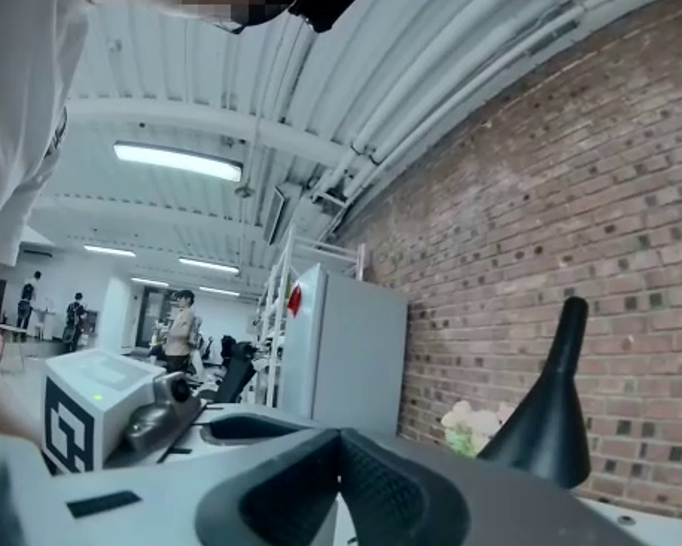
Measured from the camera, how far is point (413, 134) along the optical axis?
131.4 centimetres

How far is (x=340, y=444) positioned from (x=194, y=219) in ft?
12.81

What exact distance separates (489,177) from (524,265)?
492mm

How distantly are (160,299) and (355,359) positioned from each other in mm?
5498

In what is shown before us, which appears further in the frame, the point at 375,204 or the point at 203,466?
the point at 375,204

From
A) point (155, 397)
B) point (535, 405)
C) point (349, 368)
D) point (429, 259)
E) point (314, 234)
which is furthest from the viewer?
point (314, 234)

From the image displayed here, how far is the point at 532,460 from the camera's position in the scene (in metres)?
0.13

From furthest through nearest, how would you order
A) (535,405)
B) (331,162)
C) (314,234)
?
(314,234)
(331,162)
(535,405)

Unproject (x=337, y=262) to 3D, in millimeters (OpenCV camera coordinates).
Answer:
(-31, -86, 1864)

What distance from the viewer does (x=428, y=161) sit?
1.44 metres

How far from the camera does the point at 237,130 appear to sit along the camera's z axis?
1.61 metres

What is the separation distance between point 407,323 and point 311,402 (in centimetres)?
70.2

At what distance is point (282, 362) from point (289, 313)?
30.4cm

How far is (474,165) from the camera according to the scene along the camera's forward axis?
1.06 m

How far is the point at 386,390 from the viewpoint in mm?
1000

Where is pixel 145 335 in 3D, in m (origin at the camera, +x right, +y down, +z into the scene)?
(-4.513, 1.250, 4.092)

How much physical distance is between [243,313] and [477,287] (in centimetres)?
479.7

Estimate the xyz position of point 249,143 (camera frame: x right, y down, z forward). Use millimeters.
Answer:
(-842, -1235, 1960)

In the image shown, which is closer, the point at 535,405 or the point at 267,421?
the point at 267,421

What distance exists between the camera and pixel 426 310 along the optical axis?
1138 millimetres

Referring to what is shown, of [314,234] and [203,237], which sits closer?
[314,234]

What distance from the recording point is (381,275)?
1.63 metres

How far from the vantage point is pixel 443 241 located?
1.16 meters
